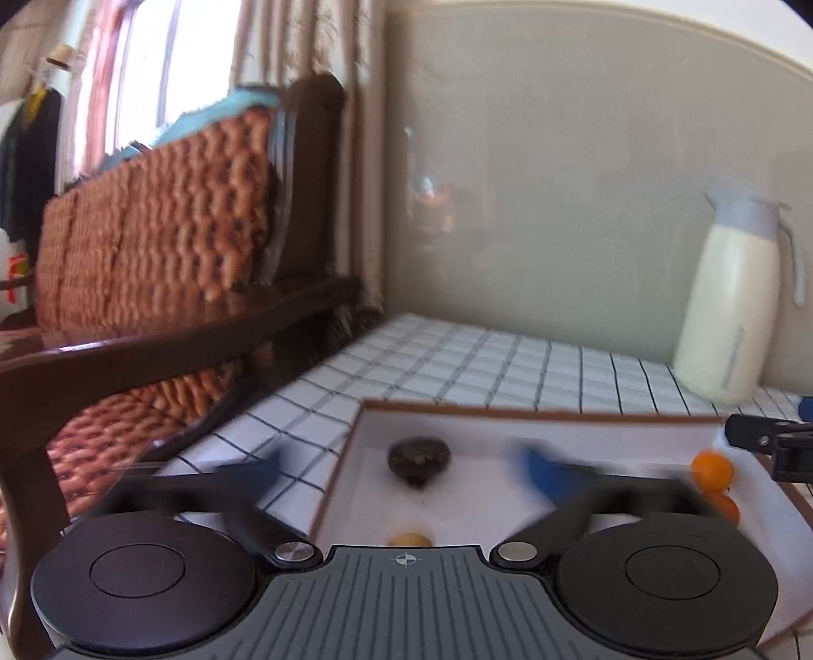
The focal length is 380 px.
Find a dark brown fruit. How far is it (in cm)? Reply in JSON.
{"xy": [416, 459], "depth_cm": 23.8}
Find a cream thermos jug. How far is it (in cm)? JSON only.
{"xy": [724, 342], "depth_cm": 33.4}
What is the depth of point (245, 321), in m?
0.381
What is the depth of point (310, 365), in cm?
56.6
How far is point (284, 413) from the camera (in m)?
0.332
